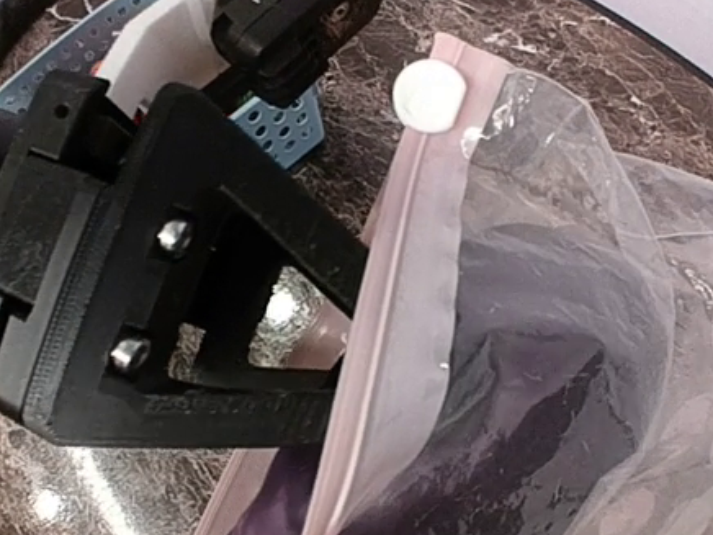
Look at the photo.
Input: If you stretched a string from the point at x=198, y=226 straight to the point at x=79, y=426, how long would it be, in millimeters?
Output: 39 millimeters
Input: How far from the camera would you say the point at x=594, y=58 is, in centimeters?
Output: 40.3 centimeters
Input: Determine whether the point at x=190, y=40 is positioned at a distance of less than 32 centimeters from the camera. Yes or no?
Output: yes
